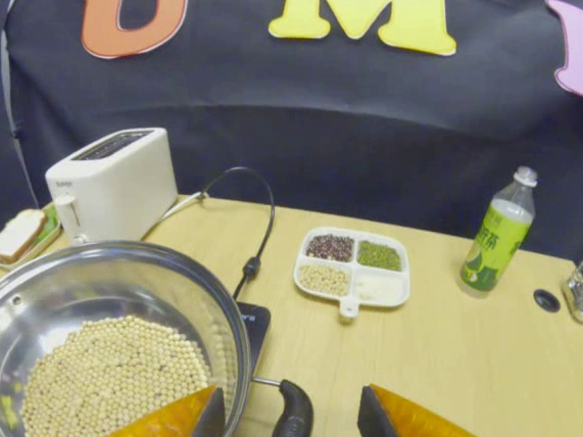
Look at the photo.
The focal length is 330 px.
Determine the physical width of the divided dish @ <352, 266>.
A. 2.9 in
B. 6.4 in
B
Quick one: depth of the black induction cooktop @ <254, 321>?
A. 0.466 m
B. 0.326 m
B
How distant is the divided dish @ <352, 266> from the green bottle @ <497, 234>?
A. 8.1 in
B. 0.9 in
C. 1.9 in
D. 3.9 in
A
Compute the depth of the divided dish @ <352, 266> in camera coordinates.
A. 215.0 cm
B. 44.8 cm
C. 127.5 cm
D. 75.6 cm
B
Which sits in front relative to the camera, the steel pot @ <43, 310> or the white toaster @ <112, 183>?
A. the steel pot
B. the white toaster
A
